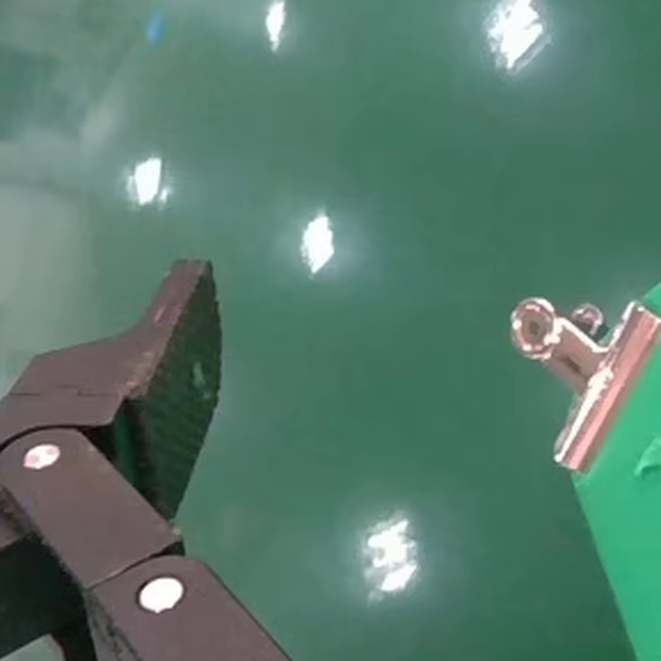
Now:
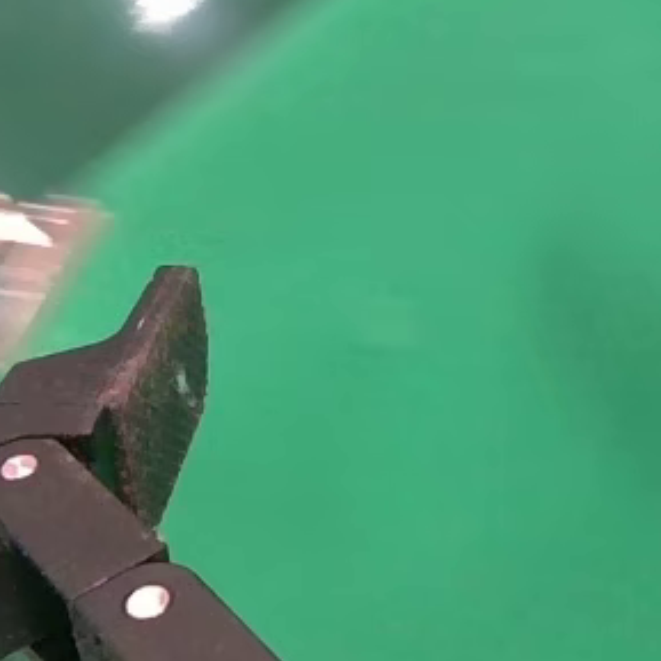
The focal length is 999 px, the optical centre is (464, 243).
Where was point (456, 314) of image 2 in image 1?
out of view
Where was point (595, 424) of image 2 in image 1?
out of view
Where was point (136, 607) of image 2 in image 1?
on the gripper
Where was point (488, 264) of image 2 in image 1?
out of view
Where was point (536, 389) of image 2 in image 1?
out of view
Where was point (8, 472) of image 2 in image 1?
on the gripper
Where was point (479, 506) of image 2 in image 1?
out of view
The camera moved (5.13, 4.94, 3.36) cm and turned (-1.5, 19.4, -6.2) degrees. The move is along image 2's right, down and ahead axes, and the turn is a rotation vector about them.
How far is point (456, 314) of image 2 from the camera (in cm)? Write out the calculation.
In image 1: out of view, so can't triangulate
Depth ≈ 29.2 cm
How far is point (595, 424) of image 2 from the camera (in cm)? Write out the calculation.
In image 1: out of view, so can't triangulate
Depth ≈ 26.6 cm
